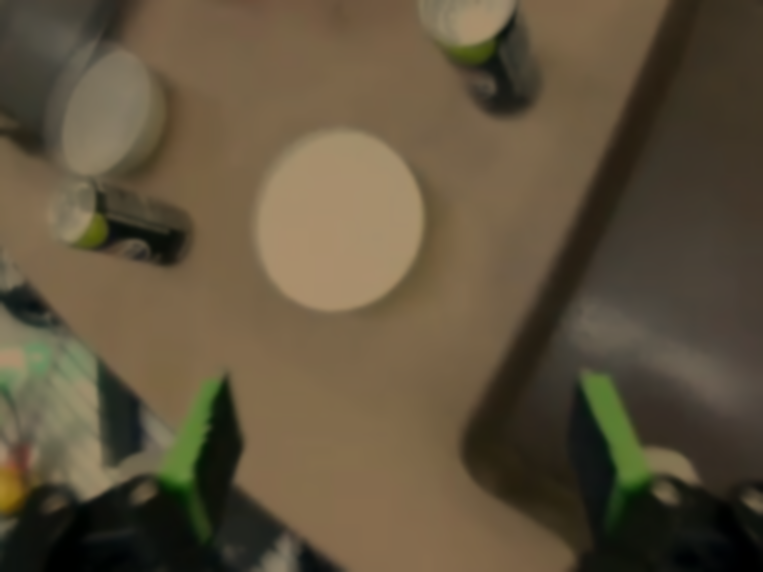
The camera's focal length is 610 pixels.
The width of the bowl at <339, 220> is 116mm.
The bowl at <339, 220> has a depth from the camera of 392mm.
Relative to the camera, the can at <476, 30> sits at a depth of 294mm.
